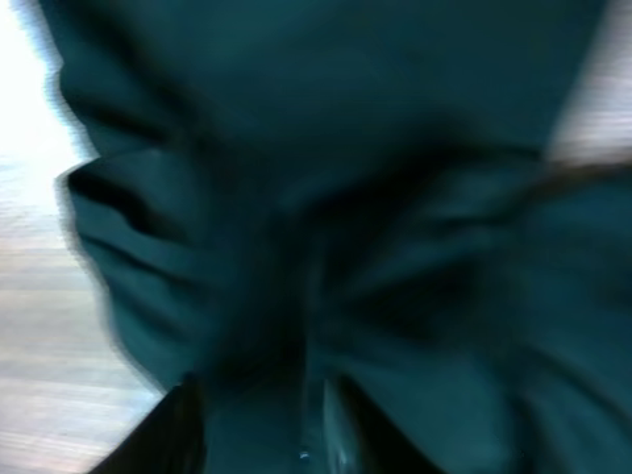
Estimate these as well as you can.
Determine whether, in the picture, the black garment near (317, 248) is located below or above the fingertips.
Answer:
above
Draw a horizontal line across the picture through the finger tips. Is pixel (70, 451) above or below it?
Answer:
below
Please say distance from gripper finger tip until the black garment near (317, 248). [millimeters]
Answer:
95 millimeters
